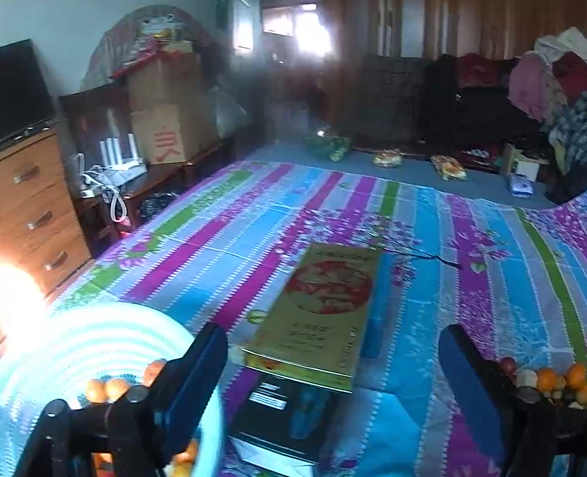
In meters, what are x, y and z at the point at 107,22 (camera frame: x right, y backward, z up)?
(-1.124, -1.280, 1.249)

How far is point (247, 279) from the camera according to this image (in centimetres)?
61.0

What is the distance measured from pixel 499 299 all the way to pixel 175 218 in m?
0.81

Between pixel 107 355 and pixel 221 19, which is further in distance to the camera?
pixel 221 19

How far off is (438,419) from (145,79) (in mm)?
1855

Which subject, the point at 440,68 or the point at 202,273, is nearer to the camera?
the point at 202,273

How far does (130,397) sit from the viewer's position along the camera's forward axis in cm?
7.5

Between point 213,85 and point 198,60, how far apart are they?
27.9 cm

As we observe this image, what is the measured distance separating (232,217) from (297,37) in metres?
2.06

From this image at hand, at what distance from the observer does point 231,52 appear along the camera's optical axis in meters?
2.00

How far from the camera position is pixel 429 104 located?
1499mm

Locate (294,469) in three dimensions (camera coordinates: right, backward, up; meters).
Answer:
(-0.006, -0.259, -0.234)

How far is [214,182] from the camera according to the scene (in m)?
1.04

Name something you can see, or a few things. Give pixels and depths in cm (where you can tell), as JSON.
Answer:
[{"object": "light blue plastic basket", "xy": [45, 351]}, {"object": "black box", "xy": [282, 418], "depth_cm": 28.0}, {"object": "gold box", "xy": [323, 309], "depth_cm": 37.8}]

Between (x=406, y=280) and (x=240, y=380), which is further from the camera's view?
(x=406, y=280)

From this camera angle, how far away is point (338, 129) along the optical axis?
1997 millimetres

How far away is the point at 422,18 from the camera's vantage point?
1557mm

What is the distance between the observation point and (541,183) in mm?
1092
